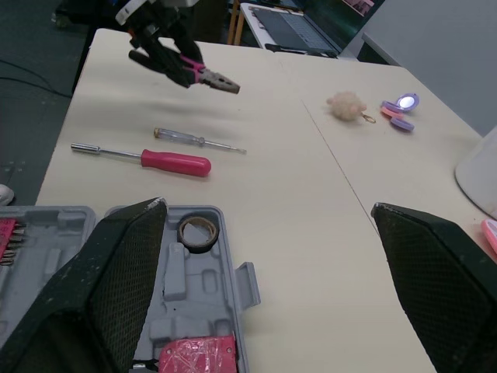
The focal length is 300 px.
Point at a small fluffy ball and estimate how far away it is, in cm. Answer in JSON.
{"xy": [347, 106], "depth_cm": 51.9}
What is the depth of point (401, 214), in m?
0.083
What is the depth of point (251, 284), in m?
0.260
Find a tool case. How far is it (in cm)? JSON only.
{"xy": [200, 295], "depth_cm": 27.1}
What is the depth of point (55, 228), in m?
0.289
